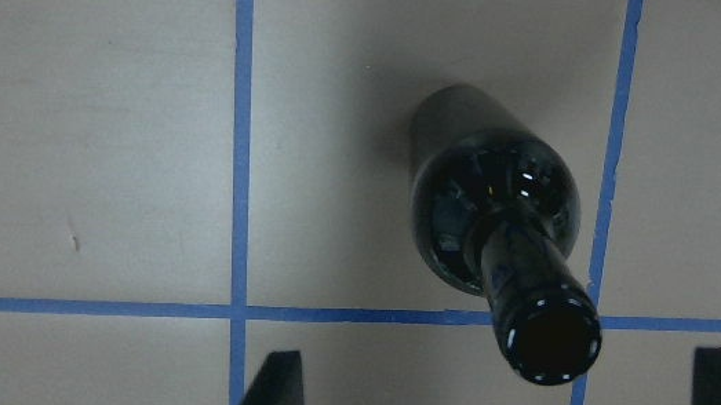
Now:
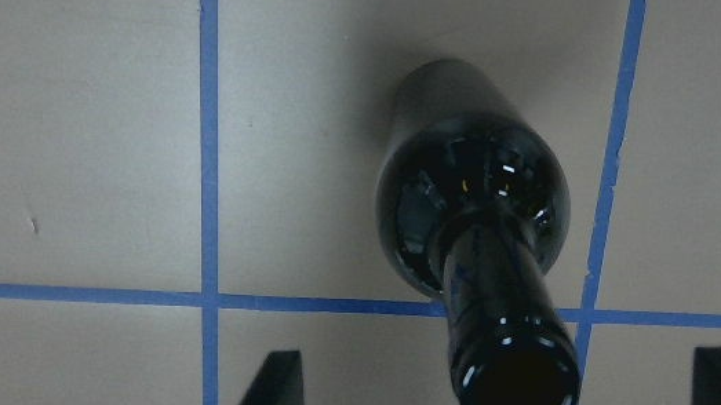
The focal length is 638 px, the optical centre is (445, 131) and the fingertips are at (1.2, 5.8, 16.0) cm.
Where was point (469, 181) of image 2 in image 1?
[494, 187]
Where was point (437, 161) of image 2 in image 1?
[465, 171]
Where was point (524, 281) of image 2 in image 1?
[550, 261]
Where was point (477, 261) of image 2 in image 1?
[510, 248]
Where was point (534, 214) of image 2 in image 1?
[552, 214]
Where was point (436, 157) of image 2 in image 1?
[464, 168]
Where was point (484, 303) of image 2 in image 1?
[519, 279]
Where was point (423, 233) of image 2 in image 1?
[457, 232]
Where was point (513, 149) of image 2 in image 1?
[531, 159]
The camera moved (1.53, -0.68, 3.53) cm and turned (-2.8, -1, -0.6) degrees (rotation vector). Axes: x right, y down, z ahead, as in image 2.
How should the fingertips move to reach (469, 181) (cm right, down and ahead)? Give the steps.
Match in image 1: (494, 187)
Lens distortion: small
With the camera's turn undone = (494, 187) rotated by (2.8, 1, 0.6) degrees = (505, 156)
Parallax in x = 505 − 469 = 36 px
Pixels from centre = 505 − 445 = 60 px
Depth = (focal length × move right − pixels from centre × move ahead) / parallax = (638 × 1.53 − 60 × 3.53) / 36 = (976.14 − 211.8) / 36 = 764.34 / 36 = 21.2 cm
Right of the camera = (x − centre x) × depth / focal length = (469 − 445) × 21.2 / 638 = 0.8 cm
Down from the camera = (y − centre y) × depth / focal length = (181 − 131) × 21.2 / 638 = 1.7 cm
From the fingertips = (right, down, depth) − fingertips = (0.8, 1.7, 21.2) − (1.2, 5.8, 16.0) = (-0.4, -4.1, 5.2) cm
Is that point where the fingertips would close? no
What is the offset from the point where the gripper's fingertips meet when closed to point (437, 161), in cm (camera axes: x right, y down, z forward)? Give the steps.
Match in image 1: (465, 171)
Lens distortion: small
With the camera's turn undone = (465, 171) rotated by (2.8, 1, 0.6) degrees = (476, 140)
Parallax in x = 476 − 437 = 39 px
Pixels from centre = 476 − 445 = 31 px
Depth = (focal length × move right − pixels from centre × move ahead) / parallax = (638 × 1.53 − 31 × 3.53) / 39 = (976.14 − 109.43) / 39 = 866.71 / 39 = 22.2 cm
Right of the camera = (x − centre x) × depth / focal length = (437 − 445) × 22.2 / 638 = -0.3 cm
Down from the camera = (y − centre y) × depth / focal length = (161 − 131) × 22.2 / 638 = 1.0 cm
From the fingertips = (right, down, depth) − fingertips = (-0.3, 1.0, 22.2) − (1.2, 5.8, 16.0) = (-1.5, -4.8, 6.2) cm
Is that point where the fingertips would close? no
